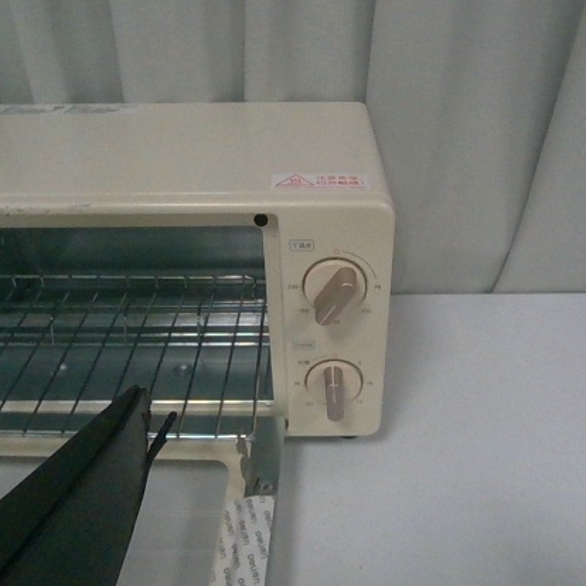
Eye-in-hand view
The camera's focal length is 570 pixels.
Distance of the red warning sticker seen at (283, 181) from the gripper fingertips? Answer in cm. approx. 23.2 centimetres
